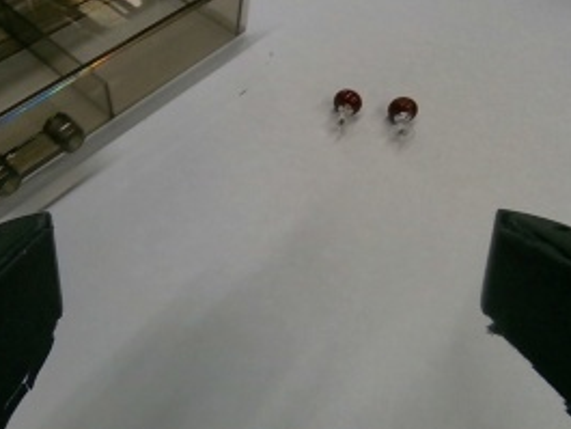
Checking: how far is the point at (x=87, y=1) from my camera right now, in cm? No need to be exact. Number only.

21

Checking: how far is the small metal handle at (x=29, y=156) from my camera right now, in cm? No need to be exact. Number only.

14

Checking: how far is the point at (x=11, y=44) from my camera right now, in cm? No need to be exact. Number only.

18

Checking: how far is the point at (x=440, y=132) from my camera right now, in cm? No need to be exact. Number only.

20

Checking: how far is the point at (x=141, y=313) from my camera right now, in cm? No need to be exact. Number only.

14

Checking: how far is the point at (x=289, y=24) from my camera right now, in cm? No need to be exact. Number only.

22

